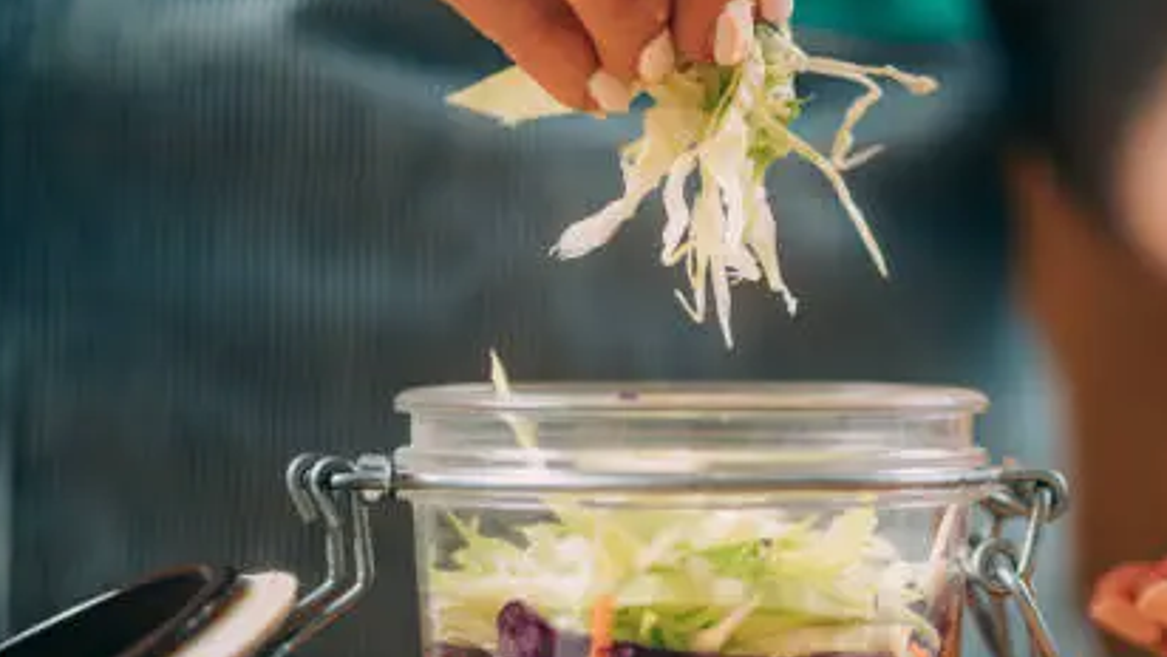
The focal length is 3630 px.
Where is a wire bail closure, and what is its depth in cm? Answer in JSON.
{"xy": [984, 573], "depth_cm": 62.0}
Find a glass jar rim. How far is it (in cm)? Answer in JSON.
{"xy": [692, 434], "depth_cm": 59.4}
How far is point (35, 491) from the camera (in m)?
0.799
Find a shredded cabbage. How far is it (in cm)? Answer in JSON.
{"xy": [718, 162], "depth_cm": 64.7}
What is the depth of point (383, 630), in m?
0.804
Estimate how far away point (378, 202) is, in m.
0.808
